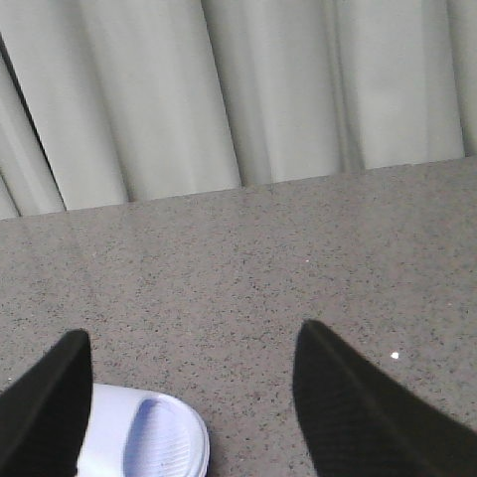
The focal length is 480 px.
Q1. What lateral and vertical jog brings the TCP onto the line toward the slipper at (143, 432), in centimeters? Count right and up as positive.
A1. [-3.3, -17.9]

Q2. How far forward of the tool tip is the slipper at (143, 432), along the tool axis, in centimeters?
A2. 16.8

